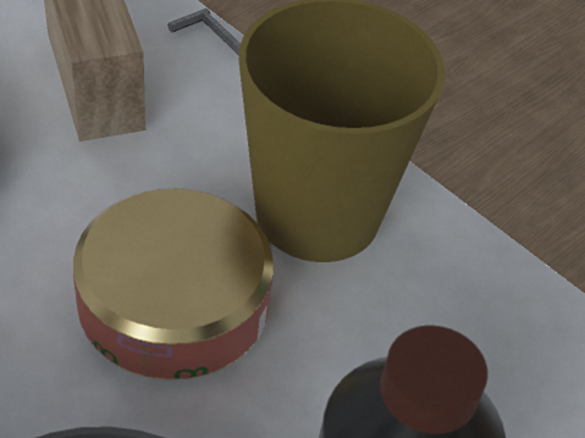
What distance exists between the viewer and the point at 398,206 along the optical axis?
1.710 ft

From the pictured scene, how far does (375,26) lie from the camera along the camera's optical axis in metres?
0.472

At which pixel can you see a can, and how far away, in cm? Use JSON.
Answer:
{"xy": [172, 283], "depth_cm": 43.4}

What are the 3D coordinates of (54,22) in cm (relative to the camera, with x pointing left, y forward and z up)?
(12.2, 53.7, 10.0)

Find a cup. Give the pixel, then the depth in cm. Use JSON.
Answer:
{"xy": [334, 84], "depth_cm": 49.6}

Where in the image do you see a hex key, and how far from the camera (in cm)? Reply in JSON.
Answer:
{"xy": [209, 22], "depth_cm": 59.7}

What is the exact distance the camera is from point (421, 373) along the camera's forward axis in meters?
0.307

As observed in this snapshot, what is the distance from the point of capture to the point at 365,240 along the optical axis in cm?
49.2

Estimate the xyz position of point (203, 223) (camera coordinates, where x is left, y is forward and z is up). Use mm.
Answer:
(39, 457, -2)

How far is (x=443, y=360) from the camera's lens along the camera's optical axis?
0.311 meters

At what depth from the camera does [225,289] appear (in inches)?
17.08

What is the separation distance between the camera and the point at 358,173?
0.437m

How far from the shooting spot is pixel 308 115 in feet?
1.661
